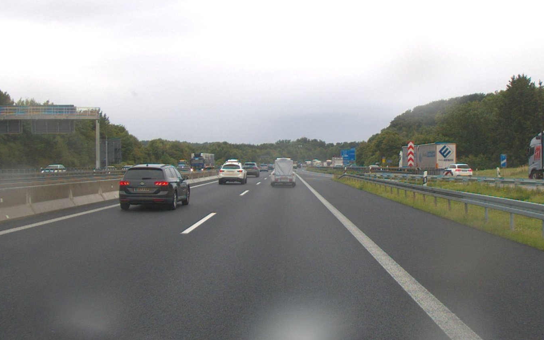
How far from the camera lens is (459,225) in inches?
655

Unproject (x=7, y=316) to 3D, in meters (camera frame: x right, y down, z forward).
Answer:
(-2.59, 1.38, 6.47)

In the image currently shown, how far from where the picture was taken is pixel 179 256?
1077 centimetres

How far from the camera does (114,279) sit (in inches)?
340

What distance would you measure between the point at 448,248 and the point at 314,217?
717 cm

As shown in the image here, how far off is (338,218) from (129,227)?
591 centimetres

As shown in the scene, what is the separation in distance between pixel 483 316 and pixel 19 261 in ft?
23.0

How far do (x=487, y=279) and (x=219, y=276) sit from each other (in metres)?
3.65

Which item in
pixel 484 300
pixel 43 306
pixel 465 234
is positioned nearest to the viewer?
pixel 43 306

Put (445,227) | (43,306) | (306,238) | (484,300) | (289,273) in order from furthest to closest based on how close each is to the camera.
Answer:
1. (445,227)
2. (306,238)
3. (289,273)
4. (484,300)
5. (43,306)

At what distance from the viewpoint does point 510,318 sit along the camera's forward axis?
6.53m

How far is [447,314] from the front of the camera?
675cm

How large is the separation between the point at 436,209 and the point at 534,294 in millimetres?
13834

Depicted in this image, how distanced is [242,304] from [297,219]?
11017mm

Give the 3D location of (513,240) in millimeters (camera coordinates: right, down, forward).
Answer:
(5073, 1408, 13472)

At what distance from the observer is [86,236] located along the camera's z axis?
13.6 meters

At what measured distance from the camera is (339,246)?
12309 millimetres

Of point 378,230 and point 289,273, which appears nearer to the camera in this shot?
point 289,273

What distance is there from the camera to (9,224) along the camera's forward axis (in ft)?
53.5

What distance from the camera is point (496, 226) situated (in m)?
15.8

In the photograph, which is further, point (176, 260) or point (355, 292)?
point (176, 260)

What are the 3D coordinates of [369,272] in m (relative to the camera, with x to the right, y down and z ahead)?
(1.40, 1.40, 9.27)

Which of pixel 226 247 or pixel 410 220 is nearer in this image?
pixel 226 247
